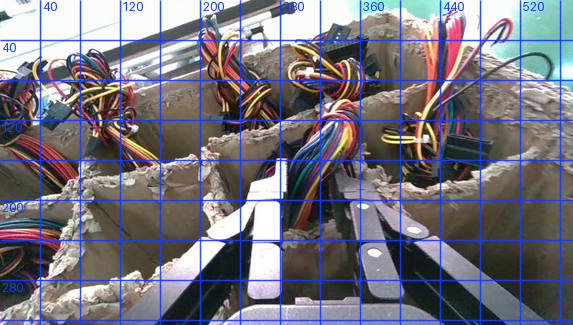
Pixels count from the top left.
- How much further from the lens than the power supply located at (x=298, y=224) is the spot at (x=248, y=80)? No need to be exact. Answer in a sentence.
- I'd say 0.09 m.
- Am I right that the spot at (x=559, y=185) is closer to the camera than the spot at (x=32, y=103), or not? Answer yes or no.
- yes
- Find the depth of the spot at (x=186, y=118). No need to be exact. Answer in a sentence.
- The camera is 0.27 m from the spot at (x=186, y=118).
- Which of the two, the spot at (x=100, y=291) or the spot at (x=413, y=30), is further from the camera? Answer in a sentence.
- The spot at (x=413, y=30) lies farther out.
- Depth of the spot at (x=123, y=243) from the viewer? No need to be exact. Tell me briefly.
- 0.23 m from the camera.
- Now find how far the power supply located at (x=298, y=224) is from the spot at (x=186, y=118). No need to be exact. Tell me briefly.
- 0.17 m or so.
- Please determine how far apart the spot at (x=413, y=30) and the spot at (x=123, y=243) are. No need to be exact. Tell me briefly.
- Roughly 0.29 m.
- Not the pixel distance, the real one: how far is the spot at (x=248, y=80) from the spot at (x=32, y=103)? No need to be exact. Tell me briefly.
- Estimated: 0.19 m.
